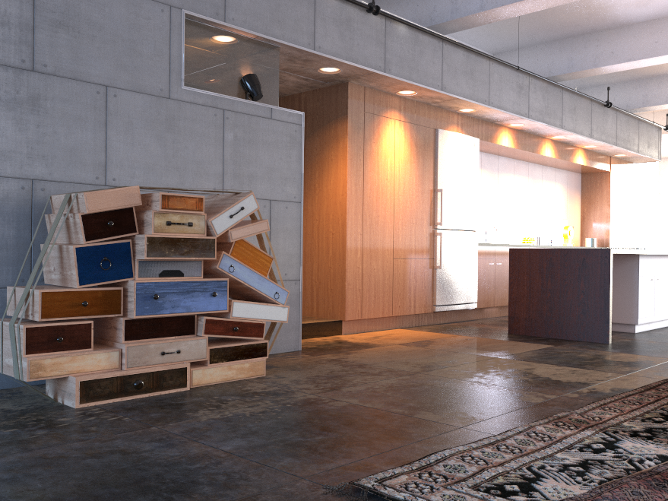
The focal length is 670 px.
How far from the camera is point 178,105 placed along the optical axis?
515 cm

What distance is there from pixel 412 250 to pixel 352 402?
4.25 metres

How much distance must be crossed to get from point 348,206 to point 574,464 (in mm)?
4745

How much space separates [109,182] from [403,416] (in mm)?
2642

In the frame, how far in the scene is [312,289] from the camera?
7.55 m

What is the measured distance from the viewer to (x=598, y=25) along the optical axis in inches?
354

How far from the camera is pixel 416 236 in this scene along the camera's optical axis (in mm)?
8093

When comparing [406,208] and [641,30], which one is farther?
[641,30]

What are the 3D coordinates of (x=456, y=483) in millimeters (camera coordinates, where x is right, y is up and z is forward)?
(460, -876, 2511)

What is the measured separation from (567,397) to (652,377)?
45.1 inches

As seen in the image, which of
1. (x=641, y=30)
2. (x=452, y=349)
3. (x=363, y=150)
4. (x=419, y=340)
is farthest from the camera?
(x=641, y=30)

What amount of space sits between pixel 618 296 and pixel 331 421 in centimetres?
542

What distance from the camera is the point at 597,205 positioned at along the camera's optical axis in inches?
488

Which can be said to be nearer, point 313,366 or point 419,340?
point 313,366

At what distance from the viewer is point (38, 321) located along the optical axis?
3734mm

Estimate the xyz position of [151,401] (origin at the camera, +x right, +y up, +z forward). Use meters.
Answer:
(-1.06, -0.88, 3.93)

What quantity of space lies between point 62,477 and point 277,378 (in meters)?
2.17

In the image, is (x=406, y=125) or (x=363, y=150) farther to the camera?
(x=406, y=125)

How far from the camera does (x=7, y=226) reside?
168 inches

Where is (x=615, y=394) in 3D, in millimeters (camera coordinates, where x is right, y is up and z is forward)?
(1757, -902, 4169)

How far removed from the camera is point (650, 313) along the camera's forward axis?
790 cm

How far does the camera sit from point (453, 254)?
8.54m

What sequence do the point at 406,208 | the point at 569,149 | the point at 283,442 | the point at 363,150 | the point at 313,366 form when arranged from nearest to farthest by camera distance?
the point at 283,442 → the point at 313,366 → the point at 363,150 → the point at 406,208 → the point at 569,149
